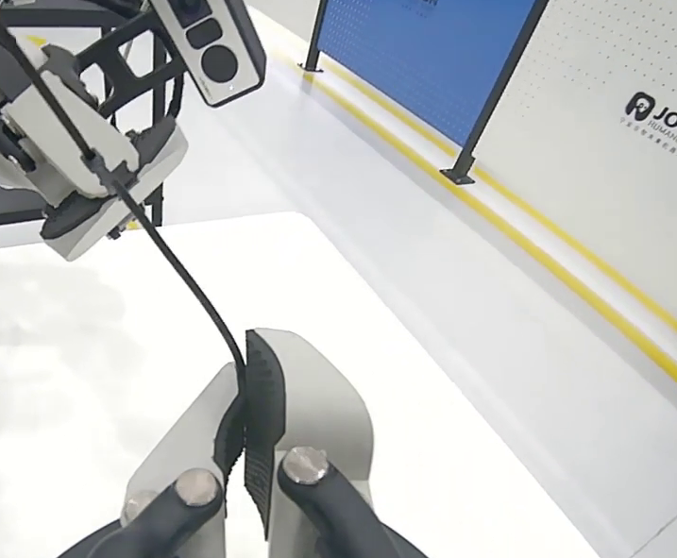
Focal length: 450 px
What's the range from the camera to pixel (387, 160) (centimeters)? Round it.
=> It's 235 cm away.
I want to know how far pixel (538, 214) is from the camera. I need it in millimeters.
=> About 2067 mm.
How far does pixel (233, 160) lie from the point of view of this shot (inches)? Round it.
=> Its depth is about 77 in.
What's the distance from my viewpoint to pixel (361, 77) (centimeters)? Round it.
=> Roughly 262 cm.
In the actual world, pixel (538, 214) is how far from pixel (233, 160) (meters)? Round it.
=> Approximately 1.28 m.
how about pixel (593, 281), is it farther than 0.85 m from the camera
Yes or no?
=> yes
